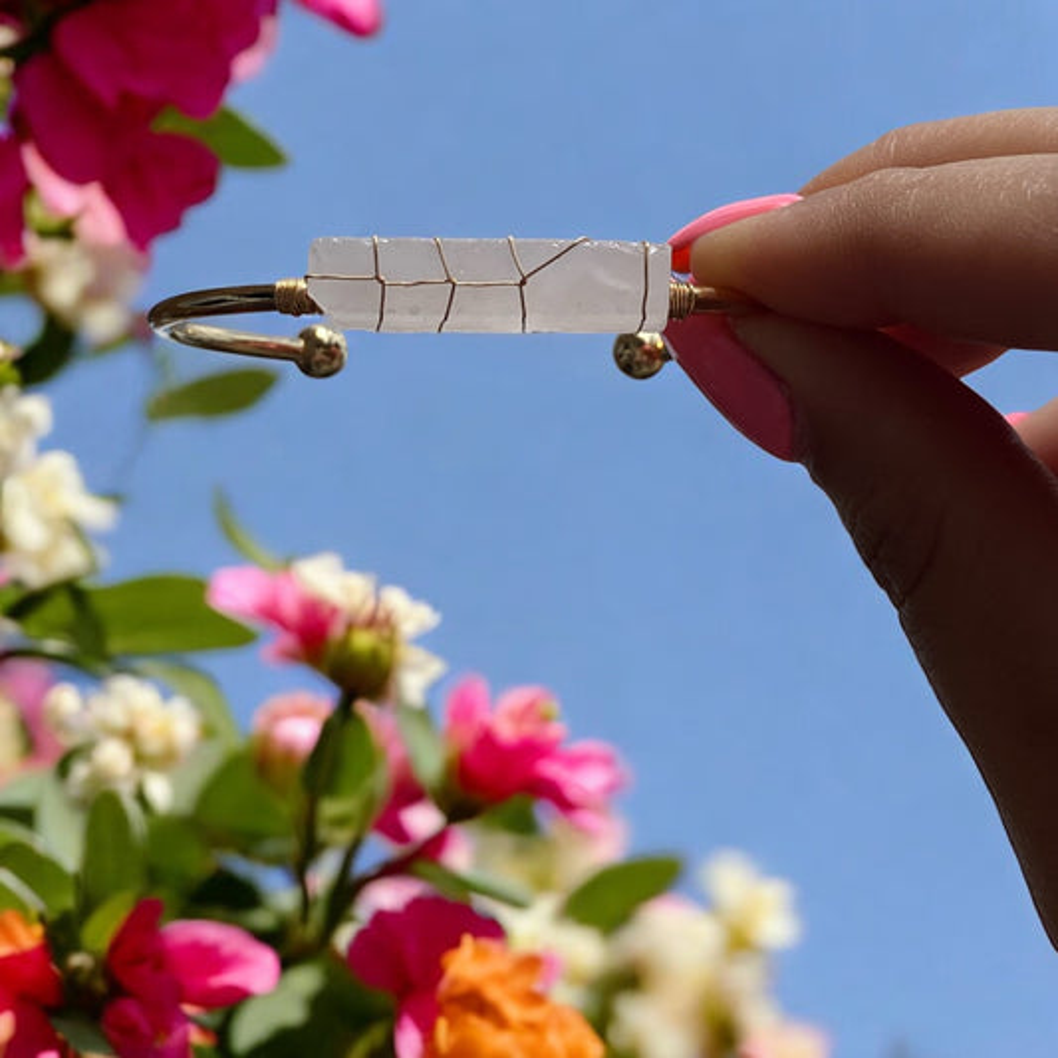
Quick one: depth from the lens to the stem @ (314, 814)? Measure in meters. Approx. 0.423 m.
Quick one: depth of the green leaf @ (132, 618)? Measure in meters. Approx. 0.454 m.
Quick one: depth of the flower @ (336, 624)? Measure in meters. Approx. 0.430 m.
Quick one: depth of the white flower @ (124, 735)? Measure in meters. Approx. 0.426 m.
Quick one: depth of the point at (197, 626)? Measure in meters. Approx. 0.455 m.
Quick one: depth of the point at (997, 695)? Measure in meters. Approx. 0.343 m.
